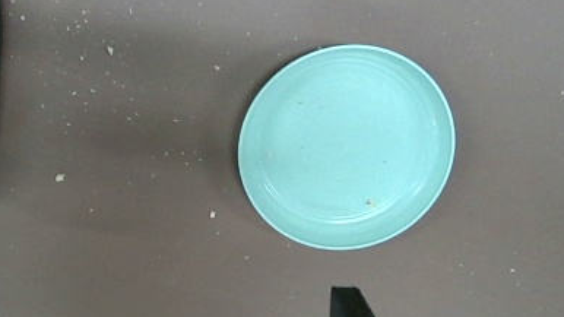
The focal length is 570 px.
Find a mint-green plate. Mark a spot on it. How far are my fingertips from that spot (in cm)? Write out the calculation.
Where the fingertips would meet: at (164, 299), depth ≈ 16.4 cm
Mint-green plate: at (347, 145), depth ≈ 53.1 cm
Ahead = object depth - fingertip depth = 53.1 - 16.4 = 36.7 cm
Right of the fingertips ≈ 14.8 cm
Down from the fingertips ≈ -0.6 cm
Total distance = √(ahead² + right² + down²) = √(36.7² + 14.8² + (-0.6)²) = 39.6 cm
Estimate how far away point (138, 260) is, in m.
0.56
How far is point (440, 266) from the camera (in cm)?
57.0
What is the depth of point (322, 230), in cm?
54.5
